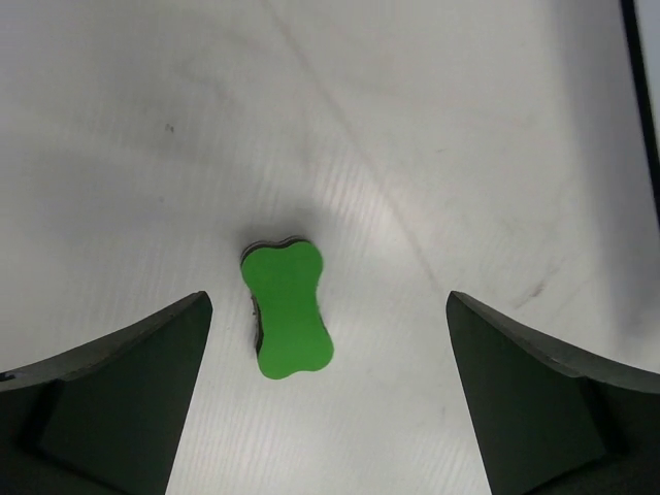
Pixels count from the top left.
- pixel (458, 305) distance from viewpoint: 5 inches
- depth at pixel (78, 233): 7 inches
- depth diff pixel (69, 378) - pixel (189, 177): -5 inches
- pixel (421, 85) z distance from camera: 8 inches
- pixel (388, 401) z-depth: 10 inches
